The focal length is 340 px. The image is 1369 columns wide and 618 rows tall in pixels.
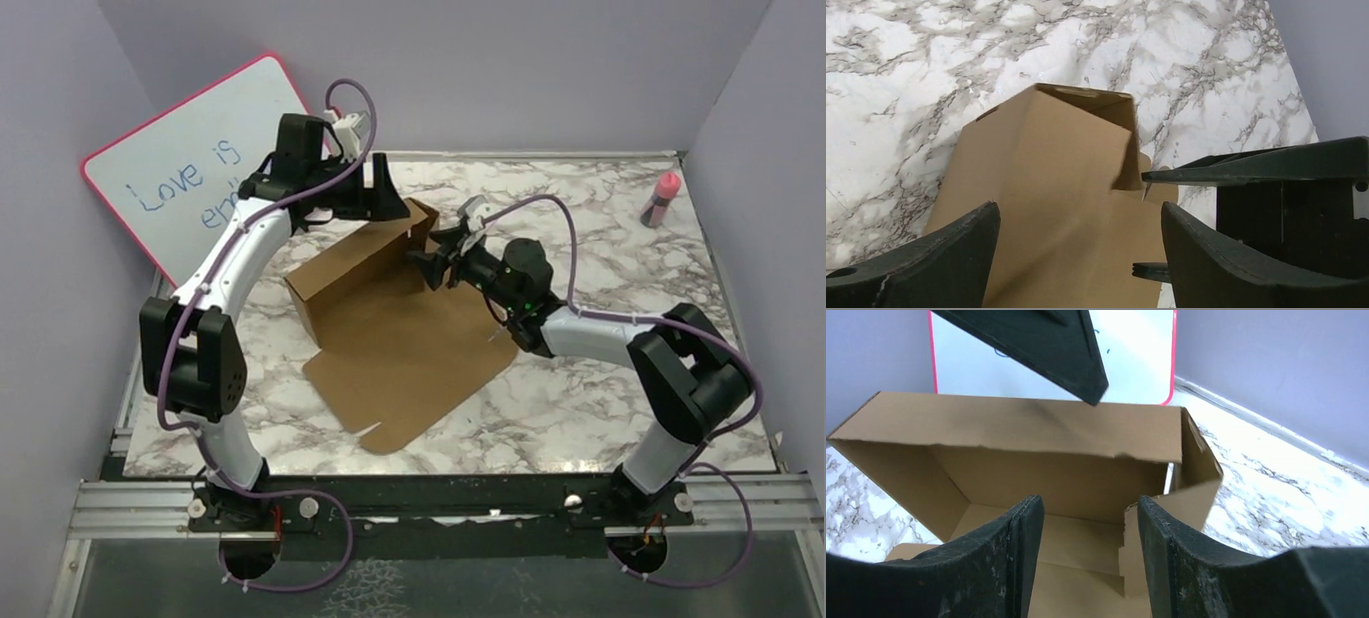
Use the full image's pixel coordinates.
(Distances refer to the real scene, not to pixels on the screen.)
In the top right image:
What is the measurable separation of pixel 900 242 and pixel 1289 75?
71.3cm

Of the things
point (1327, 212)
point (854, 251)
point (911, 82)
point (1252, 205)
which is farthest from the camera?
point (911, 82)

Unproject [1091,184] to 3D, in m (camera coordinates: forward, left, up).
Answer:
(0.183, 0.003, -0.017)

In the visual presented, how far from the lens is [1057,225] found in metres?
0.174

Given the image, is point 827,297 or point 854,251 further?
point 854,251

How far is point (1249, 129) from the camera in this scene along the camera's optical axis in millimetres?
585

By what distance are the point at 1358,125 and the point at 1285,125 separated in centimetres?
17.4

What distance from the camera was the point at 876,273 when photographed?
70 mm

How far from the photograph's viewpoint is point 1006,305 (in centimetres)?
16.0

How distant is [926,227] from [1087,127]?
0.674 ft

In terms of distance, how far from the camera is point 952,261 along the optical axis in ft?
0.322

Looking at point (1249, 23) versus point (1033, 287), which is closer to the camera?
point (1033, 287)

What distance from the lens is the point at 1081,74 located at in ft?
1.343

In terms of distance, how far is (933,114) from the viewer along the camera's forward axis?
316 mm

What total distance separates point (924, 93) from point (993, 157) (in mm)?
168

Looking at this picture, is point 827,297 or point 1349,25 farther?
point 1349,25

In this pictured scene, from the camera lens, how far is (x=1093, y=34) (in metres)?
0.424

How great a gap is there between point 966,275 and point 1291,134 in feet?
2.298

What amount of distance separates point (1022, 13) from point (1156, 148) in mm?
240

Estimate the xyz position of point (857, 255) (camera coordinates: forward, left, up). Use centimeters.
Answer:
(27.4, 20.2, -8.5)

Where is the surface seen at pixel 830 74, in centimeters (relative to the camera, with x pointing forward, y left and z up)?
(27.7, 22.2, 6.6)

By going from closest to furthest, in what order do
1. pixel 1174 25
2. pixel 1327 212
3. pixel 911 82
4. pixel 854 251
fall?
pixel 1327 212 < pixel 854 251 < pixel 911 82 < pixel 1174 25

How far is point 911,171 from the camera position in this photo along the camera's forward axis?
302mm
